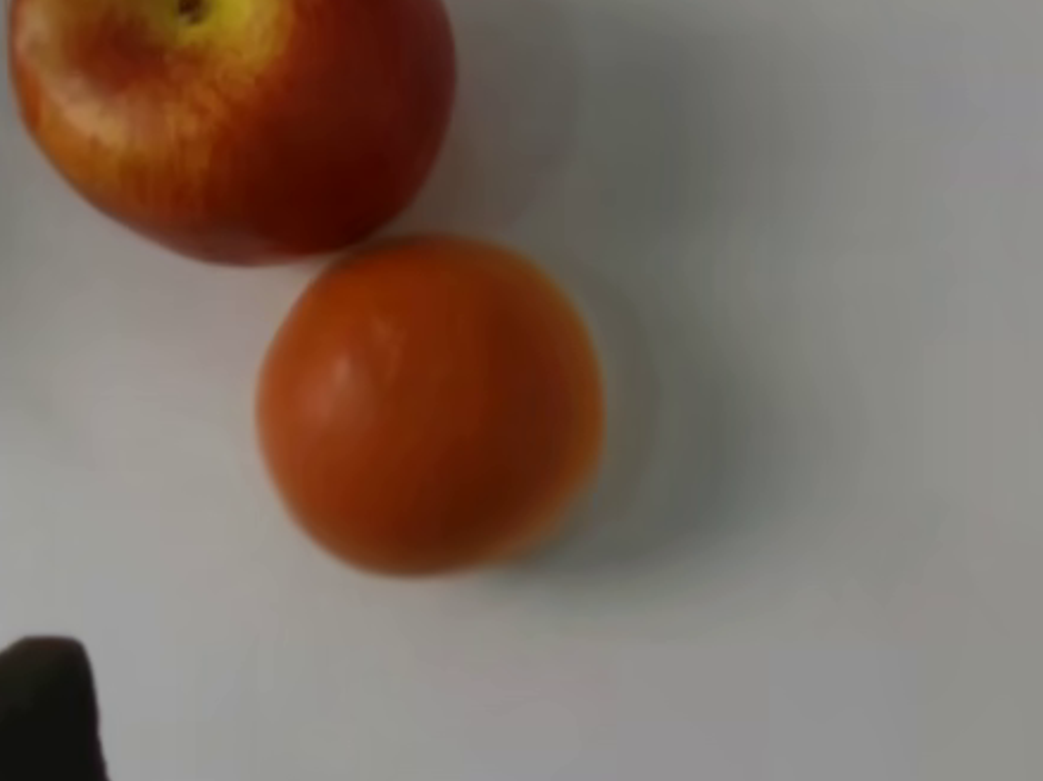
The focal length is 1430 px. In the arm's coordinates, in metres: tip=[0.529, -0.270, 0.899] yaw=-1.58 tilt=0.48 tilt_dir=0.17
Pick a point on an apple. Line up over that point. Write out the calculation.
Apple: pixel (232, 34)
Where the gripper would land: (711, 530)
Gap right in the image ~ -0.080 m
Gap up in the image ~ 0.088 m
Image right, in the arm's axes = (cos(yaw), sin(yaw)) = (cos(-1.58), sin(-1.58)) = (-0.009, -1.000)
Image up, in the arm's axes = (-sin(yaw), cos(yaw)) = (1.000, -0.009)
Move = gap right * image right + gap up * image up = -0.080 * (-0.009, -1.000) + 0.088 * (1.000, -0.009) = (0.089, 0.079) m
New position = tip + move = (0.529, -0.270) + (0.089, 0.079) = (0.618, -0.191) m
Distance to move = sqrt(0.089**2 + 0.079**2) = 0.119 m
Lined up already (within 0.02 m)? 0.119 >= 0.02, so no
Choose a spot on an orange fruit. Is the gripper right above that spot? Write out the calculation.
Orange fruit: pixel (429, 391)
Where the gripper would land: (711, 530)
Gap right in the image ~ -0.047 m
Gap up in the image ~ 0.028 m
Image right, in the arm's axes = (cos(yaw), sin(yaw)) = (cos(-1.58), sin(-1.58)) = (-0.009, -1.000)
Image up, in the arm's axes = (-sin(yaw), cos(yaw)) = (1.000, -0.009)
Move = gap right * image right + gap up * image up = -0.047 * (-0.009, -1.000) + 0.028 * (1.000, -0.009) = (0.028, 0.047) m
New position = tip + move = (0.529, -0.270) + (0.028, 0.047) = (0.557, -0.223) m
Distance to move = sqrt(0.028**2 + 0.047**2) = 0.055 m
Lined up (within 0.02 m)? 0.055 >= 0.02, so no
